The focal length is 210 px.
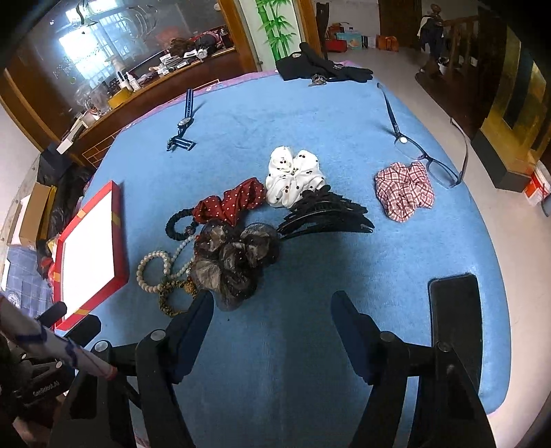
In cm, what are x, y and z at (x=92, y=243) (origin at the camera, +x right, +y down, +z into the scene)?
(-38.2, 1.1, 33.2)

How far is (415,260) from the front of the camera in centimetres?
20.2

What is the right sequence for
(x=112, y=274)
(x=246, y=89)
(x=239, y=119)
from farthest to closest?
1. (x=246, y=89)
2. (x=239, y=119)
3. (x=112, y=274)

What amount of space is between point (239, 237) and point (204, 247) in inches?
1.84

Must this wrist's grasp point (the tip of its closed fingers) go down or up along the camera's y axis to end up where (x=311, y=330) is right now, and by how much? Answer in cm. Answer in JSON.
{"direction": "down", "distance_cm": 5.8}

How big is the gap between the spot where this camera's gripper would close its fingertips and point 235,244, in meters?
0.09

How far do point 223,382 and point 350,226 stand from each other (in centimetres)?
22.8

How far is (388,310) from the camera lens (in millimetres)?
188

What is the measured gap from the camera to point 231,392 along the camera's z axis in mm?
185

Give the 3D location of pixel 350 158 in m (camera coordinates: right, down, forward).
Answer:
(0.117, -0.118, 0.284)

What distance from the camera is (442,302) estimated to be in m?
0.17

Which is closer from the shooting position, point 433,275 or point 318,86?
point 433,275

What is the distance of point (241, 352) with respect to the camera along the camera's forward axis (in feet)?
0.67

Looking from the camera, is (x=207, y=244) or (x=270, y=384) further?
(x=207, y=244)

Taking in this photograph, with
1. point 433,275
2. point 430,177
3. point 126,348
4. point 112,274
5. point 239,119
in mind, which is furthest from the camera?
point 239,119

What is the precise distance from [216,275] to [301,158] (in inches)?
7.00

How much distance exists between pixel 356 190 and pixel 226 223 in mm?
171

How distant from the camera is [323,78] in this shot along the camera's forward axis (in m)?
0.41

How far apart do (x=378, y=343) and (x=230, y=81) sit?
702 mm

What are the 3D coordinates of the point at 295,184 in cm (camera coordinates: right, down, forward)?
(2.7, -6.2, 23.7)

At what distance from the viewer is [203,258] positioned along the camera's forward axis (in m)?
0.23

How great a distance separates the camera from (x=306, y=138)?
1.060ft

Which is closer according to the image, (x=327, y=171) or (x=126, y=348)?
(x=126, y=348)

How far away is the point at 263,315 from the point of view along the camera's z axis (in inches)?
8.56

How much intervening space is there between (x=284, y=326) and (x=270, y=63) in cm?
97.2

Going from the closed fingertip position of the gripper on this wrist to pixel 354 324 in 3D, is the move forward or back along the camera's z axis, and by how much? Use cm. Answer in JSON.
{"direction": "back", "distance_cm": 5.0}

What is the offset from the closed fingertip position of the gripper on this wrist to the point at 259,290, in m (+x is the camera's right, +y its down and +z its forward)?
(-0.014, 0.022, 0.102)
